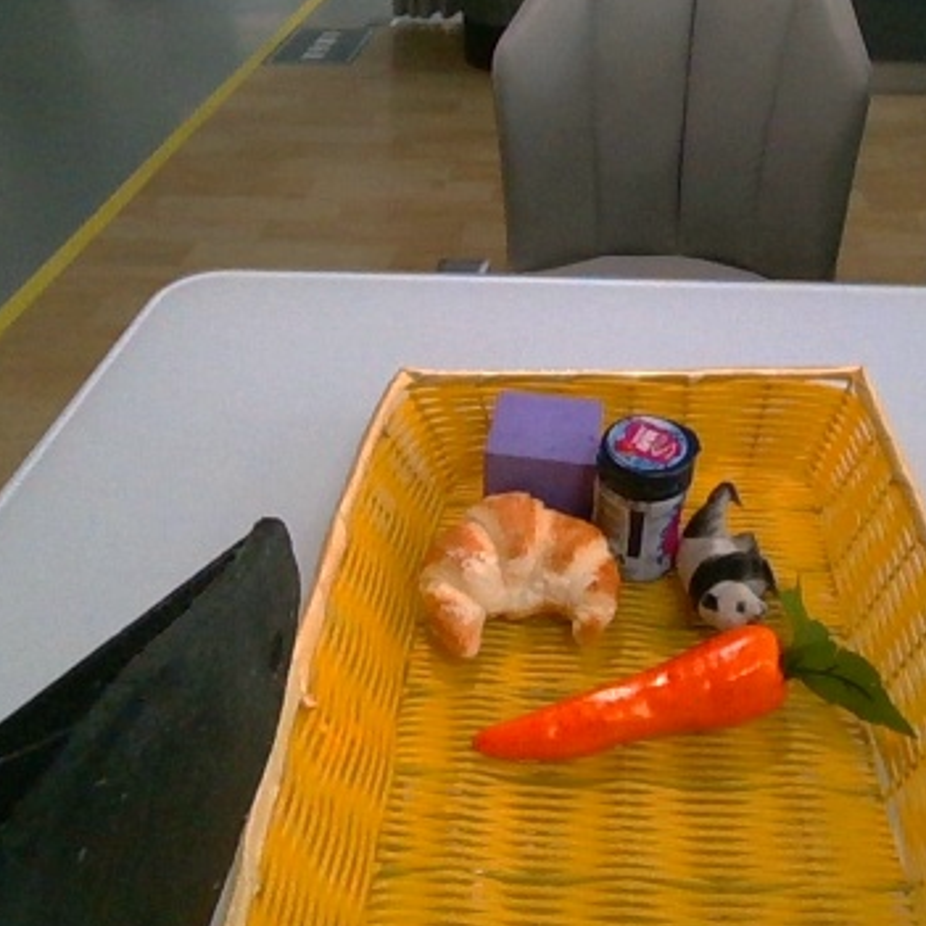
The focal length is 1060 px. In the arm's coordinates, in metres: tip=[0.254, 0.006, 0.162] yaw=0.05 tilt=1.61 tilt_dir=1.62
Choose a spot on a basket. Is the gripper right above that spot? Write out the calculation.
Basket: pixel (805, 832)
Going straight down, the gripper lands: below the image
Gap right in the image ≈ 0.080 m
Gap up in the image ≈ 0.207 m
Image right, in the arm's axes = (cos(yaw), sin(yaw)) = (cos(0.05), sin(0.05)) = (0.999, 0.050)
Image up, in the arm's axes = (-sin(yaw), cos(yaw)) = (-0.050, 0.999)
Move = gap right * image right + gap up * image up = 0.080 * (0.999, 0.050) + 0.207 * (-0.050, 0.999) = (0.070, 0.211) m
Target = tip + move = (0.254, 0.006) + (0.070, 0.211) = (0.324, 0.217) m
Distance to move = sqrt(0.070^2 + 0.211^2) = 0.222 m
Lined up (within 0.02 m)? 0.222 >= 0.02, so no
